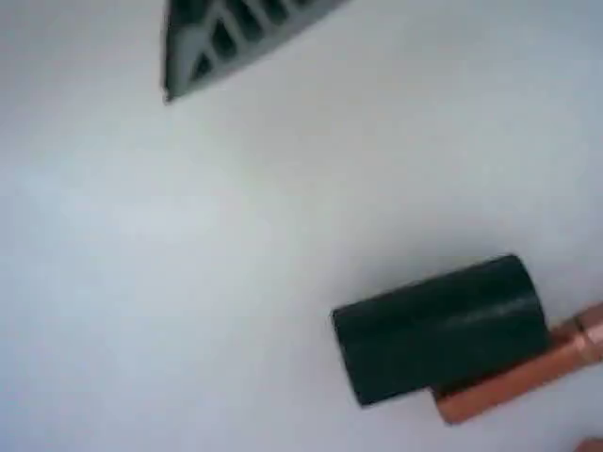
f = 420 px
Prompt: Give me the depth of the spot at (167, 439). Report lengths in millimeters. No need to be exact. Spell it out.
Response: One hundred forty-six millimetres

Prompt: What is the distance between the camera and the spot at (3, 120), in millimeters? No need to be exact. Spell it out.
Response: One hundred ninety-one millimetres

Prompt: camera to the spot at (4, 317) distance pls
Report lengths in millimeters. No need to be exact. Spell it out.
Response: One hundred fifty-eight millimetres

